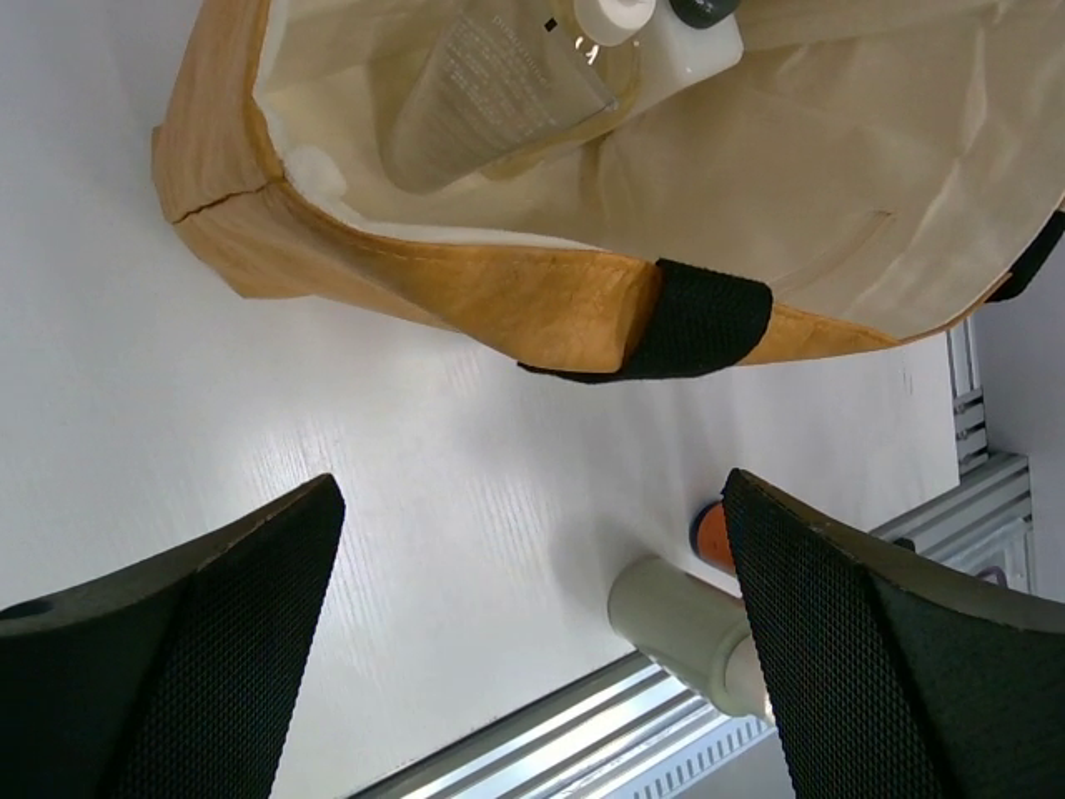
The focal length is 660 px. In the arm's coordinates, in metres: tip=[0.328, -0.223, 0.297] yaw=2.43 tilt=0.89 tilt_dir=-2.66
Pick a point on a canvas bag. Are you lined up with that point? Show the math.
Canvas bag: pixel (416, 275)
Where the gripper would land if lowered straight down: (334, 407)
Gap right in the image: about -0.022 m (as if seen from straight overhead; perspective puts the point's pixel right of the landing spot)
Gap up in the image: about 0.047 m
Image right, in the arm's axes = (cos(yaw), sin(yaw)) = (cos(2.43), sin(2.43)) = (-0.757, 0.653)
Image up, in the arm's axes = (-sin(yaw), cos(yaw)) = (-0.653, -0.757)
Move = gap right * image right + gap up * image up = -0.022 * (-0.757, 0.653) + 0.047 * (-0.653, -0.757) = (-0.014, -0.050) m
New position = tip + move = (0.328, -0.223) + (-0.014, -0.050) = (0.314, -0.273) m
Length of the move = sqrt((-0.014)^2 + (-0.050)^2) = 0.052 m
Lined up (within 0.02 m)? 0.052 >= 0.02, so no
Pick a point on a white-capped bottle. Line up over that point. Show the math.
White-capped bottle: pixel (683, 625)
Where the gripper would land if lowered straight down: (334, 407)
Gap right in the image: about 0.212 m
Gap up in the image: about -0.149 m
Image right, in the arm's axes = (cos(yaw), sin(yaw)) = (cos(2.43), sin(2.43)) = (-0.757, 0.653)
Image up, in the arm's axes = (-sin(yaw), cos(yaw)) = (-0.653, -0.757)
Move = gap right * image right + gap up * image up = 0.212 * (-0.757, 0.653) + (-0.149) * (-0.653, -0.757) = (-0.063, 0.251) m
New position = tip + move = (0.328, -0.223) + (-0.063, 0.251) = (0.265, 0.028) m
Length of the move = sqrt((-0.063)^2 + 0.251^2) = 0.259 m
Lined up to begin with (within 0.02 m)? 0.259 >= 0.02, so no
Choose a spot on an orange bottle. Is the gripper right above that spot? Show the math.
Orange bottle: pixel (713, 536)
Where the gripper would land if lowered straight down: (334, 407)
Gap right in the image: about 0.284 m
Gap up in the image: about -0.112 m
Image right, in the arm's axes = (cos(yaw), sin(yaw)) = (cos(2.43), sin(2.43)) = (-0.757, 0.653)
Image up, in the arm's axes = (-sin(yaw), cos(yaw)) = (-0.653, -0.757)
Move = gap right * image right + gap up * image up = 0.284 * (-0.757, 0.653) + (-0.112) * (-0.653, -0.757) = (-0.142, 0.270) m
New position = tip + move = (0.328, -0.223) + (-0.142, 0.270) = (0.186, 0.047) m
Length of the move = sqrt((-0.142)^2 + 0.270^2) = 0.305 m
Lined up (within 0.02 m)? 0.305 >= 0.02, so no
